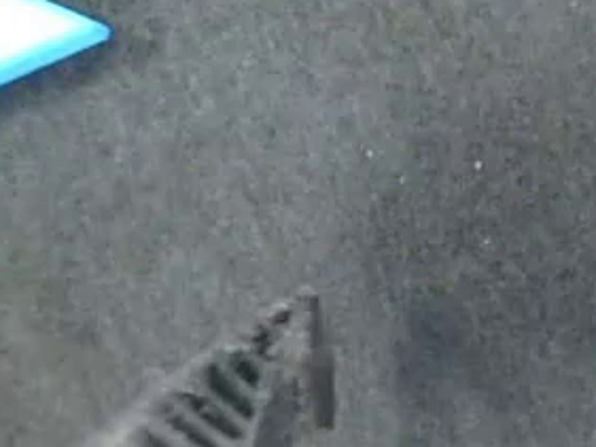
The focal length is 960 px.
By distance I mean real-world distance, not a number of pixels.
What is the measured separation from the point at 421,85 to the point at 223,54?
2.8 centimetres

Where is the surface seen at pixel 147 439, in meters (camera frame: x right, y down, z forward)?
(-0.015, 0.022, 0.101)

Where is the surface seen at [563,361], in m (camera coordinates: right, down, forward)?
(0.036, 0.019, 0.130)

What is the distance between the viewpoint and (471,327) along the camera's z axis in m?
0.132

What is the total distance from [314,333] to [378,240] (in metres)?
0.020

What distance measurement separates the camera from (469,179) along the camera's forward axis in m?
0.130

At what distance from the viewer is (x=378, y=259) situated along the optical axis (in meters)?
0.134

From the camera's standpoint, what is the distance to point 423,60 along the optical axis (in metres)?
0.130

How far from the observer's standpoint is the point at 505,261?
0.427 feet

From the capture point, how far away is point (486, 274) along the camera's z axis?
13.1 cm

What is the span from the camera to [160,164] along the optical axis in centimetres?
13.9

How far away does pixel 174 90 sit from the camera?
0.137 metres

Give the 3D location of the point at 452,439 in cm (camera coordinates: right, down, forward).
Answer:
(2.2, 3.0, 13.4)

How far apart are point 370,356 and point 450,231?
21 millimetres

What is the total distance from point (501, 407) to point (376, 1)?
0.059 m

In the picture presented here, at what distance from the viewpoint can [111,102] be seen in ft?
0.457

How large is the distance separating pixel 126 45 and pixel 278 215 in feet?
0.105

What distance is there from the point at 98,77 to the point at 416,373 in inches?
2.41
